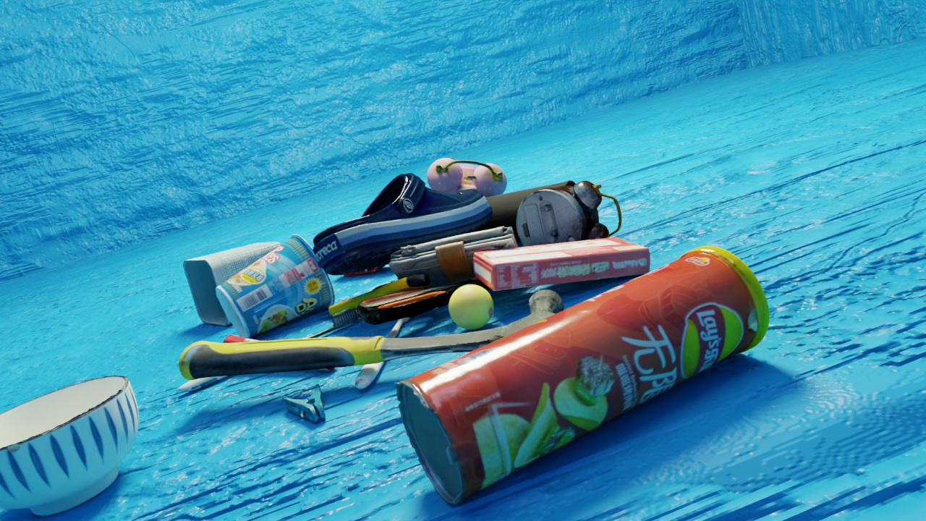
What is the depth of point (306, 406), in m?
0.503
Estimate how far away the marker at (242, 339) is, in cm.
62.6
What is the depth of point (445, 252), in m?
0.809
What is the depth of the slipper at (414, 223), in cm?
76.0
